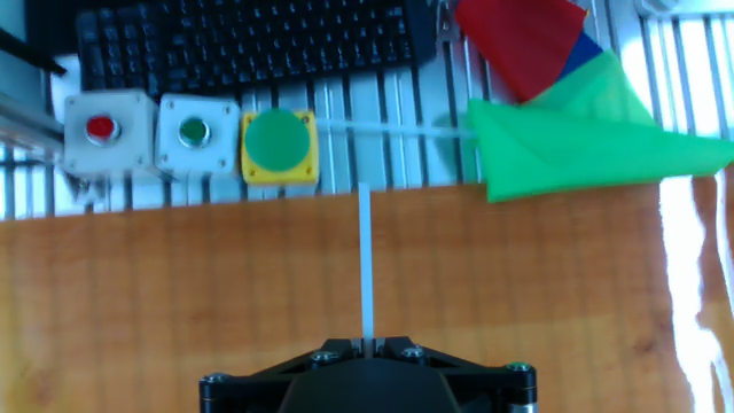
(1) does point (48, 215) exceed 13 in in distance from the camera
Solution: Yes
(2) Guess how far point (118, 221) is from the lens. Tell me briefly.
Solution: Looks like 21.7 in.
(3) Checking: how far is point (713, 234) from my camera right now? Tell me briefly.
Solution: Roughly 23.4 in.
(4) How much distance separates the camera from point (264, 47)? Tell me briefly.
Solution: Its depth is about 22.4 in.
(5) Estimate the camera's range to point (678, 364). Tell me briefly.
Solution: The camera is 22.7 in from point (678, 364).
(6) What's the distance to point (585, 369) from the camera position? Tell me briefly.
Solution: 22.4 in.
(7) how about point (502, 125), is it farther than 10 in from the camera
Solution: Yes
